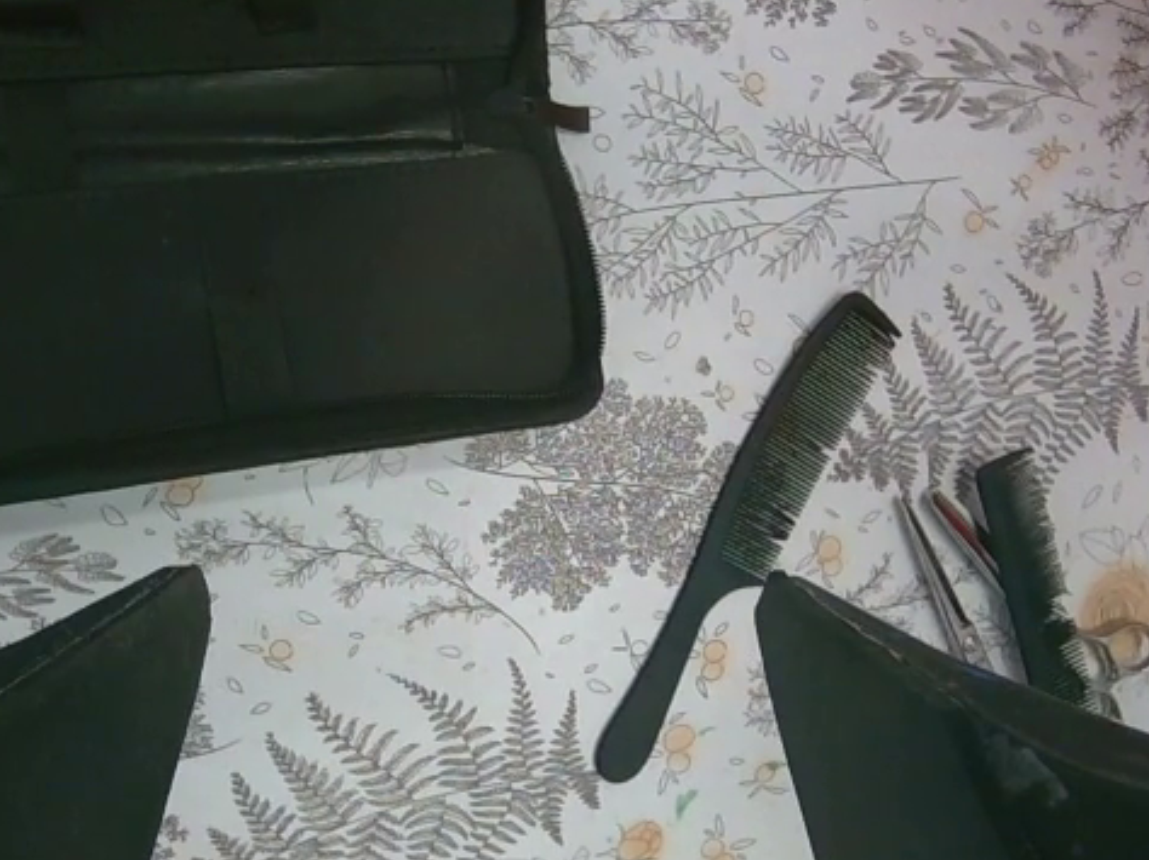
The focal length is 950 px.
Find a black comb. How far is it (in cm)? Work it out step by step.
Position in the image: (820, 388)
Edges: (606, 778), (870, 301)
Size in the image = √((870 − 606)² + (778 − 301)²) = 545 px
Physical size ≈ 20.5 cm
Depth = focal length × physical size / size in the image = 950 × 20.5 / 545 = 35.7 cm
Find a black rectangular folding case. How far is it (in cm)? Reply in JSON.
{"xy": [197, 187], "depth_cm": 28.6}
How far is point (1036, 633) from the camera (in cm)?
39.0
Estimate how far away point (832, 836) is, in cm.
12.1
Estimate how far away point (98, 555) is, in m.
0.30
